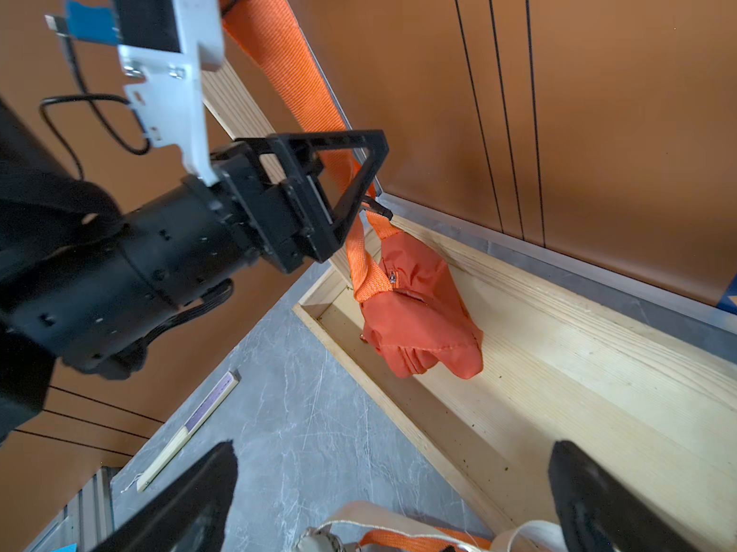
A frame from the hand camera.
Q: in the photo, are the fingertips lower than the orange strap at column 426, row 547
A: No.
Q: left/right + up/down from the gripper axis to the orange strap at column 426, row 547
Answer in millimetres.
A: Move the gripper 32 millimetres to the right and 286 millimetres down.
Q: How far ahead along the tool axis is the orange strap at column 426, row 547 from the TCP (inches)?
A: Something like 4.5 inches.
